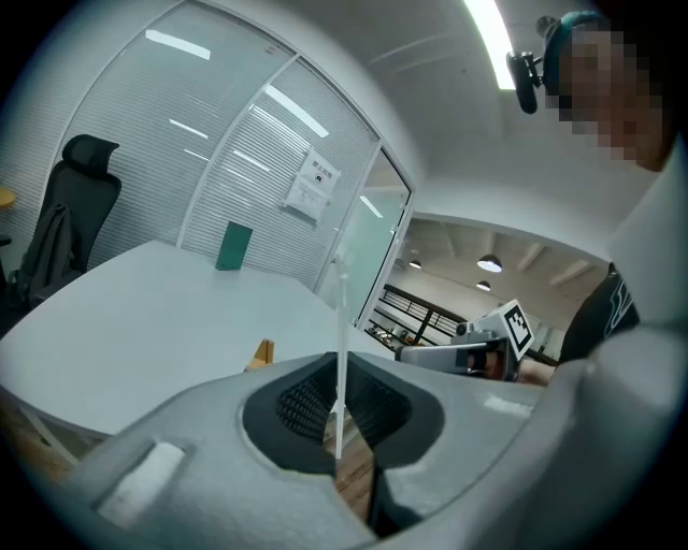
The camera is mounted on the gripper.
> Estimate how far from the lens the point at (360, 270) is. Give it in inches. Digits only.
77.1
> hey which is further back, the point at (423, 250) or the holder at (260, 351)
point at (423, 250)
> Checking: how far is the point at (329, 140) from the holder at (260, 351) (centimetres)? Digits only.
149.8
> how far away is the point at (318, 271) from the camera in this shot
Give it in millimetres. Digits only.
1459
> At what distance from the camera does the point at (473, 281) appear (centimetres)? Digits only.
443.1
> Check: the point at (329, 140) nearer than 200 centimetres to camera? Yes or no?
Yes
